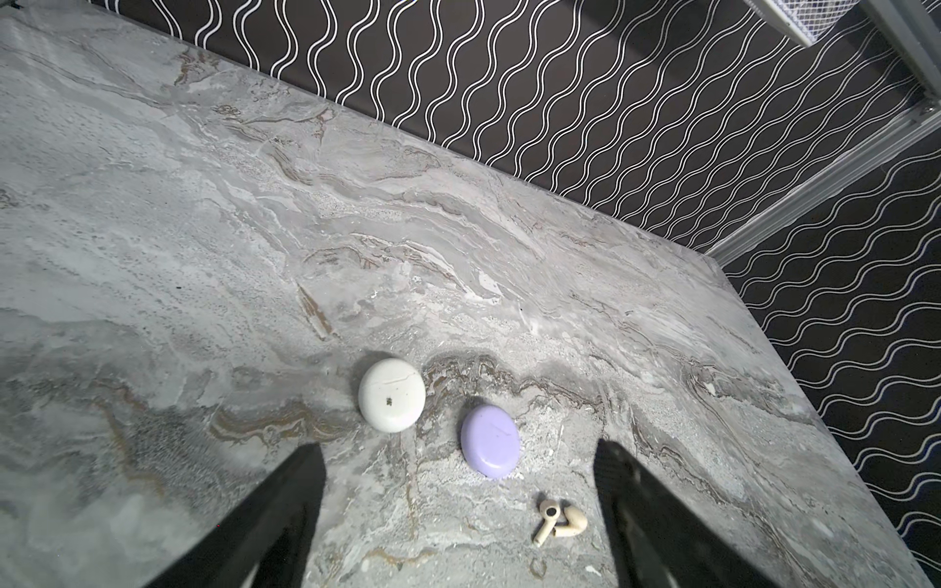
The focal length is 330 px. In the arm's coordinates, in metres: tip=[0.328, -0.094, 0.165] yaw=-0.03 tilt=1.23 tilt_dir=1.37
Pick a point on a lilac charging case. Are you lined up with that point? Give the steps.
Lilac charging case: at (488, 429)
Where the gripper would land if lowered vertically: (347, 531)
Offset right in the image ≈ 0.090 m
Offset up in the image ≈ 0.061 m
Image right, in the arm's axes = (cos(yaw), sin(yaw)) = (cos(-0.03), sin(-0.03)) = (1.000, -0.030)
Image up, in the arm's axes = (-sin(yaw), cos(yaw)) = (0.030, 1.000)
Move = offset right * image right + offset up * image up = 0.090 * (1.000, -0.030) + 0.061 * (0.030, 1.000) = (0.092, 0.058) m
Target = tip + move = (0.328, -0.094) + (0.092, 0.058) = (0.420, -0.036) m
Length of the move = sqrt(0.092^2 + 0.058^2) = 0.109 m
Lined up (within 0.02 m)? 0.109 >= 0.02, so no
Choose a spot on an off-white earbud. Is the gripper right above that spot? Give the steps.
Off-white earbud: at (550, 509)
Where the gripper would land if lowered vertically: (347, 531)
Offset right in the image ≈ 0.151 m
Offset up in the image ≈ 0.017 m
Image right, in the arm's axes = (cos(yaw), sin(yaw)) = (cos(-0.03), sin(-0.03)) = (1.000, -0.030)
Image up, in the arm's axes = (-sin(yaw), cos(yaw)) = (0.030, 1.000)
Move = offset right * image right + offset up * image up = 0.151 * (1.000, -0.030) + 0.017 * (0.030, 1.000) = (0.152, 0.012) m
Target = tip + move = (0.328, -0.094) + (0.152, 0.012) = (0.480, -0.082) m
Length of the move = sqrt(0.152^2 + 0.012^2) = 0.152 m
Lined up (within 0.02 m)? 0.152 >= 0.02, so no
